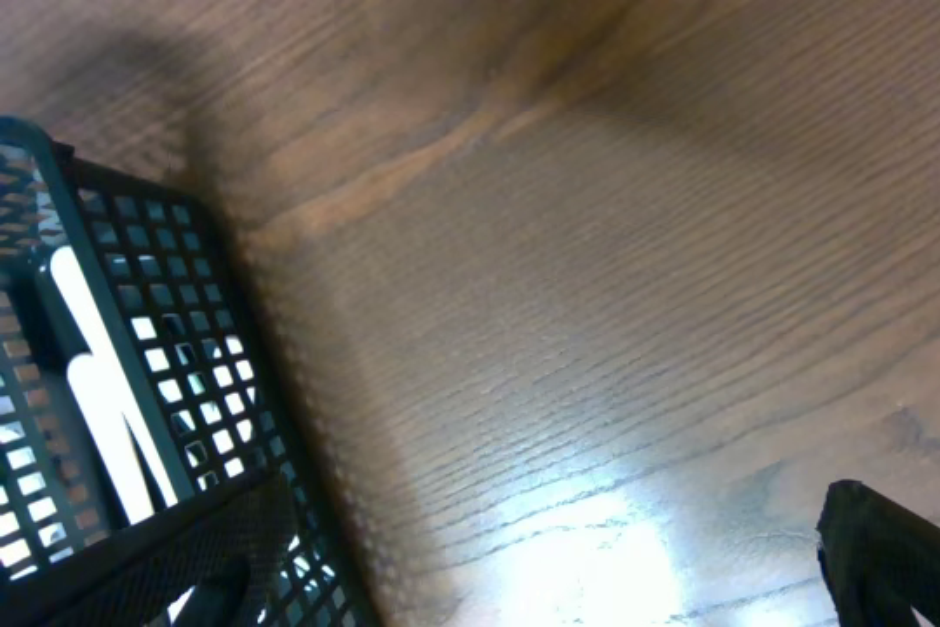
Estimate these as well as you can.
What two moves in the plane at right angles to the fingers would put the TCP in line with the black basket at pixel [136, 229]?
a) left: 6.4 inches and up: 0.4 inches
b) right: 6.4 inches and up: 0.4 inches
a

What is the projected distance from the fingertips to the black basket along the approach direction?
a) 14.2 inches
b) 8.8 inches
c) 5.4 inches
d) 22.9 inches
c

